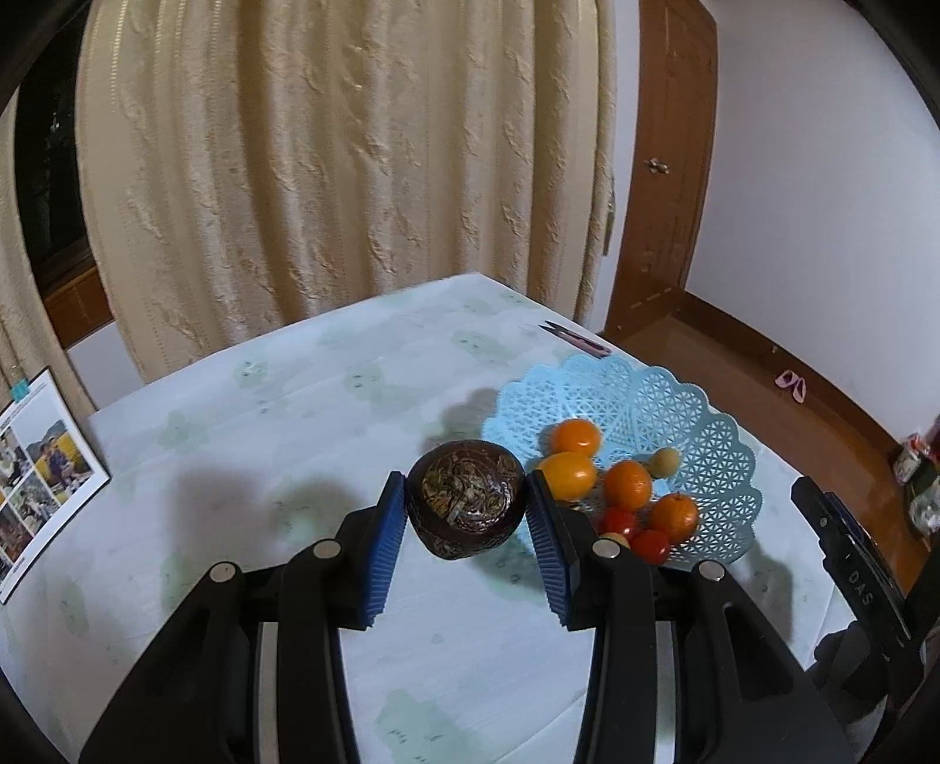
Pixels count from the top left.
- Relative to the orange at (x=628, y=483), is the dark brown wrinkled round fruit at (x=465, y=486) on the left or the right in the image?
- left
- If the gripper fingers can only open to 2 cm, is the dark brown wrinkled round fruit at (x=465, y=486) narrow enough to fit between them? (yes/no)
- no
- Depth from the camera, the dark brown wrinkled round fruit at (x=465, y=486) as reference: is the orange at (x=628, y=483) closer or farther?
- farther
